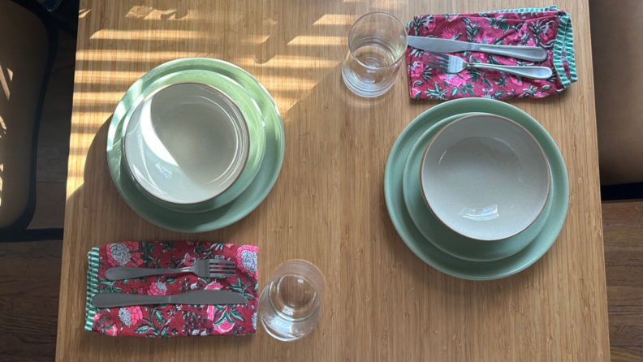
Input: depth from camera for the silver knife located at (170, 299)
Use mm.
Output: 898
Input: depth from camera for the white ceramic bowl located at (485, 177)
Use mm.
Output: 905
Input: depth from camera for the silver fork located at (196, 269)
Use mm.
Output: 905
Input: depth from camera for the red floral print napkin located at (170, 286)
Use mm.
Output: 904
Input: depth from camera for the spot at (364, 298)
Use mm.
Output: 924
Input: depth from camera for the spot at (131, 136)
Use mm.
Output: 862
